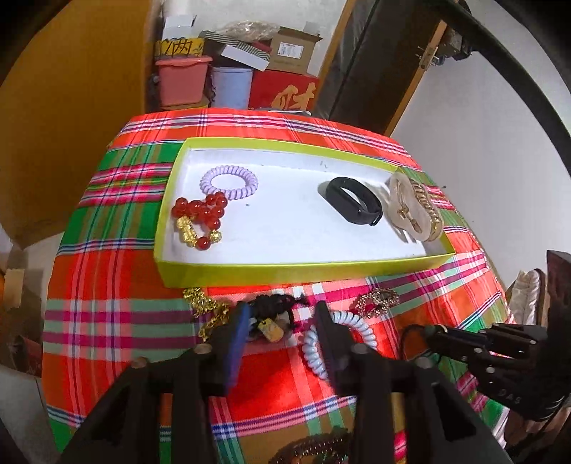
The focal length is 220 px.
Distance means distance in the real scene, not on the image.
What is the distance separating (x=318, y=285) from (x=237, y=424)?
11.5 centimetres

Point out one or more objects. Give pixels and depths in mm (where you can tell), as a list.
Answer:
- pink bin [182,82]: 584 mm
- gold bracelet [414,207]
- red bead bracelet [202,214]
- purple coil tie [228,182]
- black band [353,205]
- pale blue coil tie [357,321]

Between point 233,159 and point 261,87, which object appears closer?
point 233,159

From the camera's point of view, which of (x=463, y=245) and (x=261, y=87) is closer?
(x=463, y=245)

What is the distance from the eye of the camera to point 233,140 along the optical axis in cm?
20.5

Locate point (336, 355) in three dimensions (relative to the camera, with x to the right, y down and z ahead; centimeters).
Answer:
(2.0, 4.1, 7.6)

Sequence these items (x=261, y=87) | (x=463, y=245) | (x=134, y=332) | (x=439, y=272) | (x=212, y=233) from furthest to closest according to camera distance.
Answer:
(x=261, y=87), (x=463, y=245), (x=439, y=272), (x=212, y=233), (x=134, y=332)

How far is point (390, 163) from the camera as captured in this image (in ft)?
1.134

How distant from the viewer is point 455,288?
206 mm

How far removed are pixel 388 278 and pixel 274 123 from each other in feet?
0.932

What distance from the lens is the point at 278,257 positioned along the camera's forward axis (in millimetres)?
169

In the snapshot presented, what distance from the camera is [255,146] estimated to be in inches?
8.50

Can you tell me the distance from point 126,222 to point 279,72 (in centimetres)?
107.2

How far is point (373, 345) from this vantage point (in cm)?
13.6

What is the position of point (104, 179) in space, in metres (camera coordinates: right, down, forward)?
(-0.196, -0.077, 0.172)

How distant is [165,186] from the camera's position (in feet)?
0.613

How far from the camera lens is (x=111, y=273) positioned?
12.4 cm

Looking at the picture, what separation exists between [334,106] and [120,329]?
2017 mm
